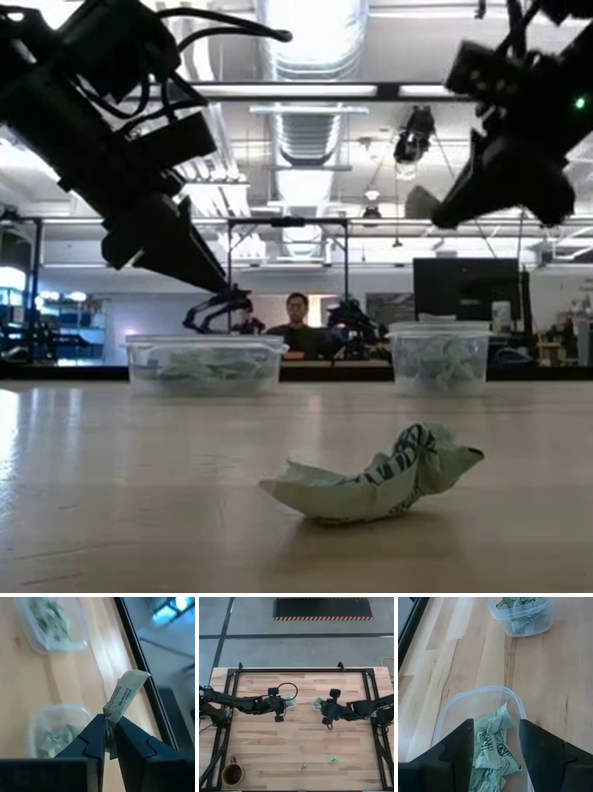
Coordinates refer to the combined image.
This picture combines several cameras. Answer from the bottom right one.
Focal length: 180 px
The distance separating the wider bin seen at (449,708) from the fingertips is 0.156 m.
